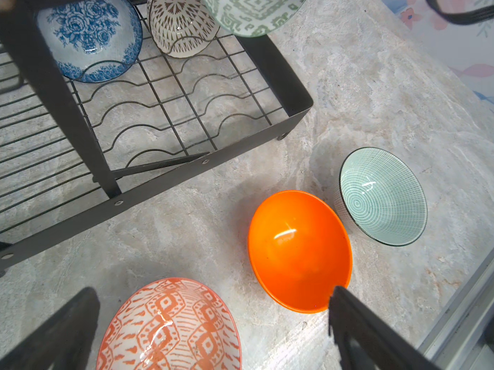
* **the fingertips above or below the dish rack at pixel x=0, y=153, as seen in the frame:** below
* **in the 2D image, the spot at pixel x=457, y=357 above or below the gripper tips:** below
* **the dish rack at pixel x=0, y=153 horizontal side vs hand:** left
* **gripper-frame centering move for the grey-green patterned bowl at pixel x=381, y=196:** right: 9 inches and down: 4 inches
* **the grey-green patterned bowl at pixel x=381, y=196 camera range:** 13 inches
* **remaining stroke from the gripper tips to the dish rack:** 8 inches
